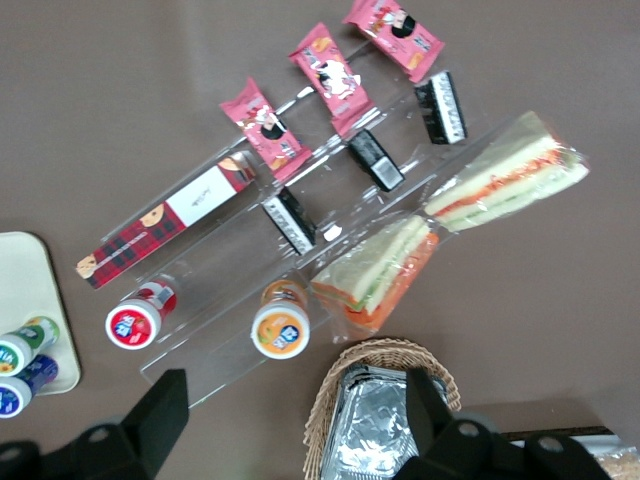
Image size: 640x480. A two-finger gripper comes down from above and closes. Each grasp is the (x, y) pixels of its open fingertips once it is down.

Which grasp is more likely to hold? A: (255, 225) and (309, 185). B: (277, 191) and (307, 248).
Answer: A

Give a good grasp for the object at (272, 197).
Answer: [[273, 231], [310, 205]]

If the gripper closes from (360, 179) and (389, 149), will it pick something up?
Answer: Yes

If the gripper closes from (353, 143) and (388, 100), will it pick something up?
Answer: No

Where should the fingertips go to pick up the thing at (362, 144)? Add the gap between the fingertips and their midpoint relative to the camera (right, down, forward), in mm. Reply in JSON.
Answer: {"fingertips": [[354, 175], [388, 145]], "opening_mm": 53, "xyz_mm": [55, -94, 452]}

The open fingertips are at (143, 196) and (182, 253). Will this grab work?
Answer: Yes

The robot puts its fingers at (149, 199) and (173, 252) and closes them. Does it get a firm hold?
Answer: Yes

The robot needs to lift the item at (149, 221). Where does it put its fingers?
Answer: [[153, 200], [184, 240]]

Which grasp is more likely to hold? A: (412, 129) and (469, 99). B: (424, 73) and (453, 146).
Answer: A

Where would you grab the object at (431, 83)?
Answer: [[417, 123], [462, 99]]

